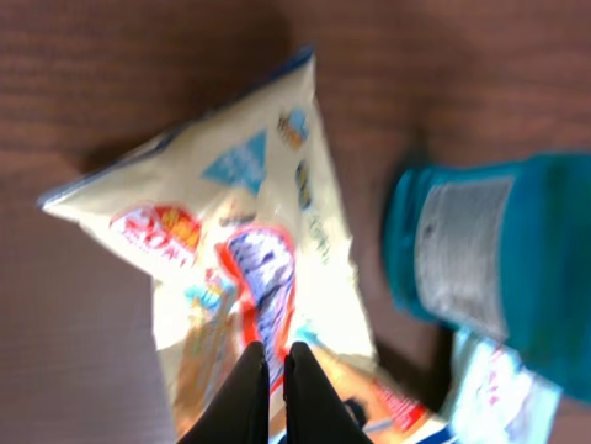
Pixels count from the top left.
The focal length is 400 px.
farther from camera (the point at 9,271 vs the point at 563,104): the point at 563,104
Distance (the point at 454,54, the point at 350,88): 6.5 centimetres
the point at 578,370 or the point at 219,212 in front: the point at 578,370
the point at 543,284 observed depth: 11.5 centimetres
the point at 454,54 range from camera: 23.1 centimetres
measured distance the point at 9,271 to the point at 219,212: 12.3 centimetres
